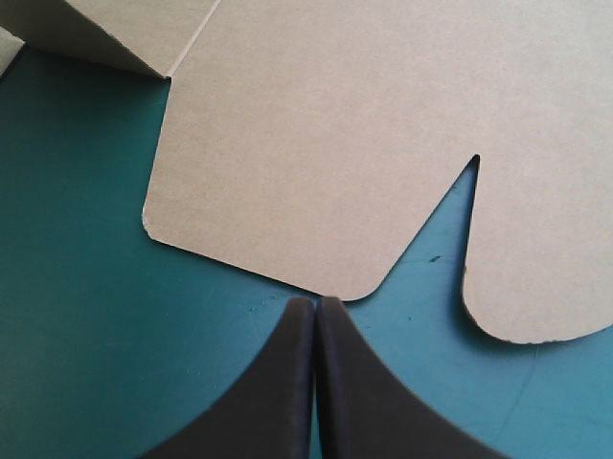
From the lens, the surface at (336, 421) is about 7cm away.
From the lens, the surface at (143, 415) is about 20cm away.
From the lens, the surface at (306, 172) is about 23cm away.
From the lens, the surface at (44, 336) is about 22cm away.
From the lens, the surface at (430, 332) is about 20cm away.
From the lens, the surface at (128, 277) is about 23cm away.
